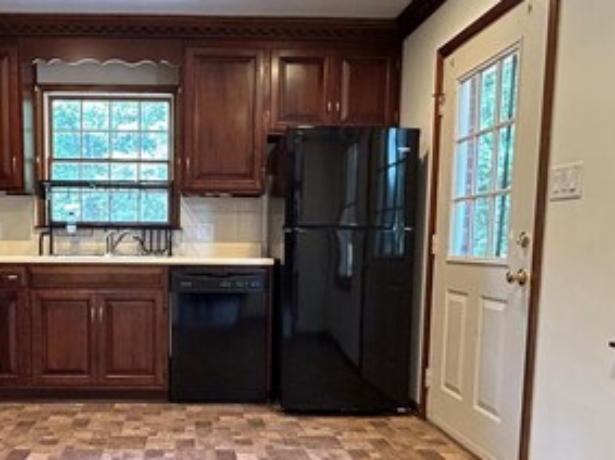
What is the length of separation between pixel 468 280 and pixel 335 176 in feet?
3.02

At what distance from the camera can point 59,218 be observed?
152 inches

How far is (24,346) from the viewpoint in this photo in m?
3.28

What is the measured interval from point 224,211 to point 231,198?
0.10 m

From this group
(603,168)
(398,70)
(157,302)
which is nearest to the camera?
(603,168)

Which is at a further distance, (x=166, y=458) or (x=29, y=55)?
(x=29, y=55)

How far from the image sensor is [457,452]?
9.55 feet

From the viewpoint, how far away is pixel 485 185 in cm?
303

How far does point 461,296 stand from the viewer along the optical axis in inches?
124

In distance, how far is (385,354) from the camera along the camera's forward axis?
138 inches

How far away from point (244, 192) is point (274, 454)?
1802mm

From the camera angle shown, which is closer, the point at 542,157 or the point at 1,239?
the point at 542,157

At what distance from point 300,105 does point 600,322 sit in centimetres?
239

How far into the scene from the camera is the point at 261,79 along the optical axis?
3922mm

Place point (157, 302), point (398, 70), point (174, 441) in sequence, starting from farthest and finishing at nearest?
point (398, 70) > point (157, 302) > point (174, 441)

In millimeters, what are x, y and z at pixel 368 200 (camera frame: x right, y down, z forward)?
(309, -144, 3454)

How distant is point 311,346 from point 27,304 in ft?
5.76

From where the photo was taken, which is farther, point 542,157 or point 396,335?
point 396,335

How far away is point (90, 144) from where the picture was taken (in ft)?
12.9

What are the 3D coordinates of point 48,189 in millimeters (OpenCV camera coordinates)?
(-1804, -277, 3830)

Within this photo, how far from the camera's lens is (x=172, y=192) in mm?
4019

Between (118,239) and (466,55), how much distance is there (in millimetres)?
2396

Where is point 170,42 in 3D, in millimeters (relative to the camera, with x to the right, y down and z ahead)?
(-916, -1197, 3825)
